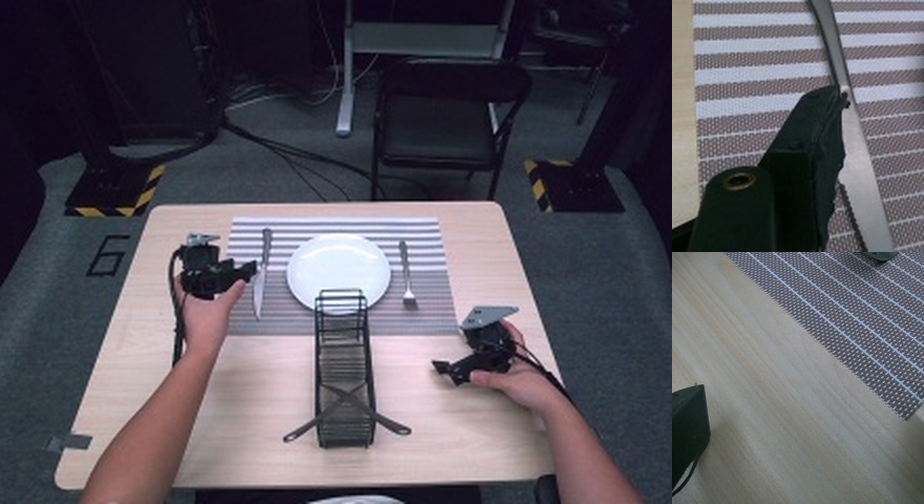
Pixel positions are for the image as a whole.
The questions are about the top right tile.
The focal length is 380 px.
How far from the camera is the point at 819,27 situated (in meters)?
0.260

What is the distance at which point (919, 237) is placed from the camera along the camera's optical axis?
0.191m

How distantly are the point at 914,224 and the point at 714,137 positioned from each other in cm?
11.5

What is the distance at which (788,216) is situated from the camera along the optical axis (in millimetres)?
80

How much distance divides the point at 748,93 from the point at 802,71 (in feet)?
0.118

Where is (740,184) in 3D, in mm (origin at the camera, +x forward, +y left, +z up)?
(74, 10, -10)

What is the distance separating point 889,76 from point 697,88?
0.381 ft

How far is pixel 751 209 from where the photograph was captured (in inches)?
2.64

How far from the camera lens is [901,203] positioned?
20.0cm

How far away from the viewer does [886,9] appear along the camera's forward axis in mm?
277

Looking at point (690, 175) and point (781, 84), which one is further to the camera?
point (781, 84)

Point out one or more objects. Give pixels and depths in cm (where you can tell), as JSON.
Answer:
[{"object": "knife", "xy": [847, 116]}, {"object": "mat", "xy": [746, 46], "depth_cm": 25.2}]

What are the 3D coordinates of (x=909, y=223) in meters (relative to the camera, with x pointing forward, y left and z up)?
(0.195, -0.058, -0.051)

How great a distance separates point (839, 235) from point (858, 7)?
16.6cm

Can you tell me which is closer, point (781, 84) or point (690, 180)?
point (690, 180)

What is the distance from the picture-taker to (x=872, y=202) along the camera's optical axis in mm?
201

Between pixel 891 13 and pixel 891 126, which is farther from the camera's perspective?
pixel 891 13

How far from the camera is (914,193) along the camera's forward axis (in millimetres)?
203
